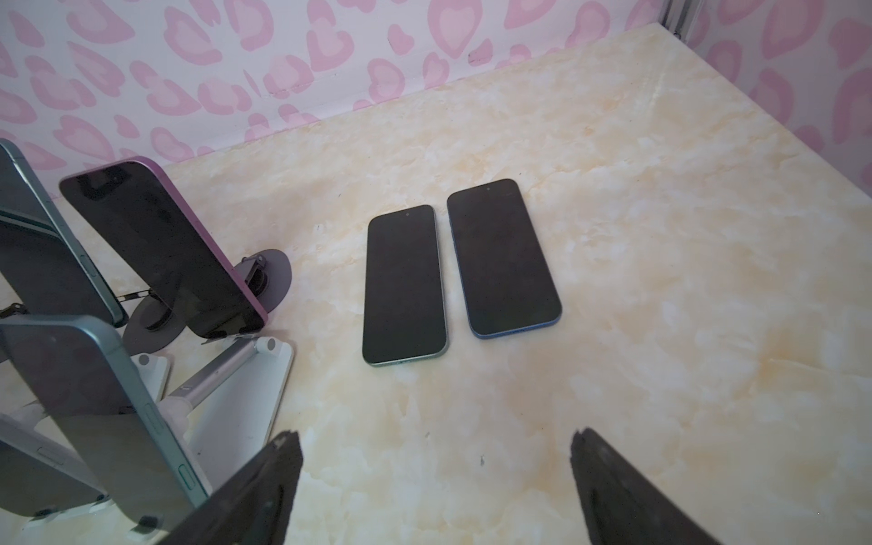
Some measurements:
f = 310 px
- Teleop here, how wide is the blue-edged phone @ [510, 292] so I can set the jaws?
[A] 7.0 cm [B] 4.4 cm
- [A] 7.0 cm
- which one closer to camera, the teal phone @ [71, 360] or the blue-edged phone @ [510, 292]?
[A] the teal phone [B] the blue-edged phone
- [A] the teal phone
